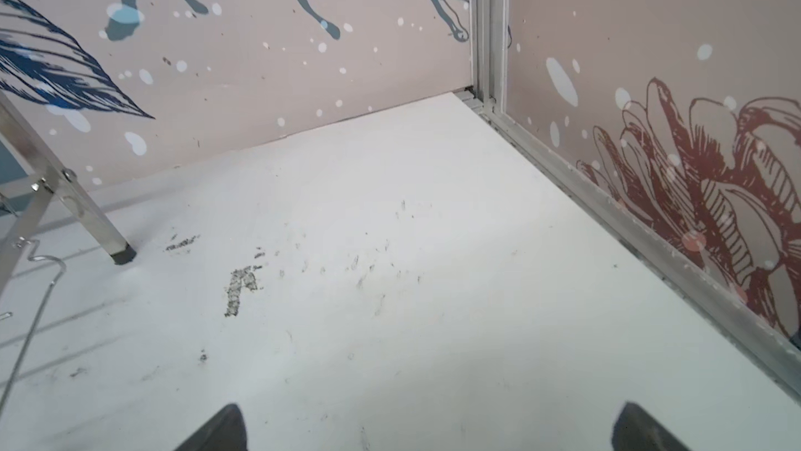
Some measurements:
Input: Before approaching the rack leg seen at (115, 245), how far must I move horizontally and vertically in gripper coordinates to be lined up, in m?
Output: left: 0.265; down: 0.080
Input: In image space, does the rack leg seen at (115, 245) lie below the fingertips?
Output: no
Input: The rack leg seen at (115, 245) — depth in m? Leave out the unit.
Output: 0.315
